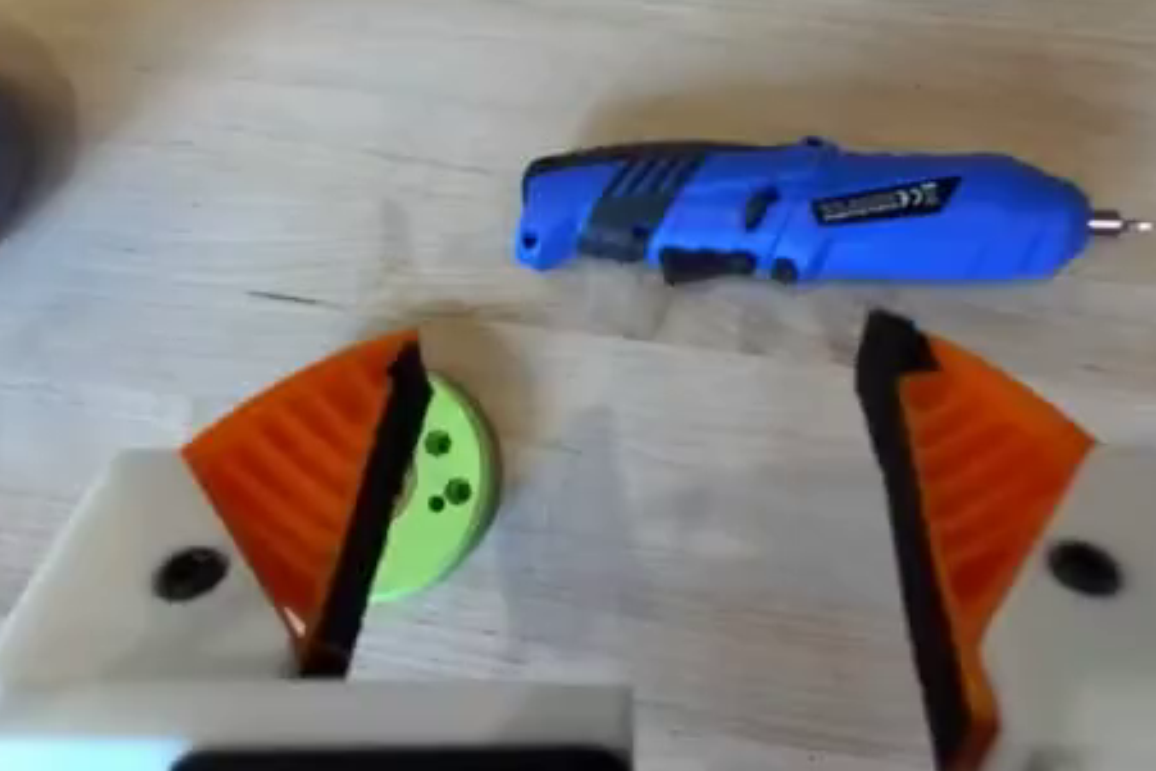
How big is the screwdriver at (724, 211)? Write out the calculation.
Real size ≈ 20.0 cm
Edge pixels: (521, 213), (1092, 208)
Size in pixels = √((1092 - 521)² + (213 - 208)²) = 571 px
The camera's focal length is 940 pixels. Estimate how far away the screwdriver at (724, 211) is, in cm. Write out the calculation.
Distance from the camera = focal length · real size / size in pixels = 940 · 20.0 / 571 = 32.9 cm
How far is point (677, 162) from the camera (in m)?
0.340
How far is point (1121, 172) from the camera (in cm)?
36.1
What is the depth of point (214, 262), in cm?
38.5
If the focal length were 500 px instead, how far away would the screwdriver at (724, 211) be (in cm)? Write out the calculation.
Distance from the camera = focal length · real size / size in pixels = 500 · 20.0 / 571 = 17.5 cm
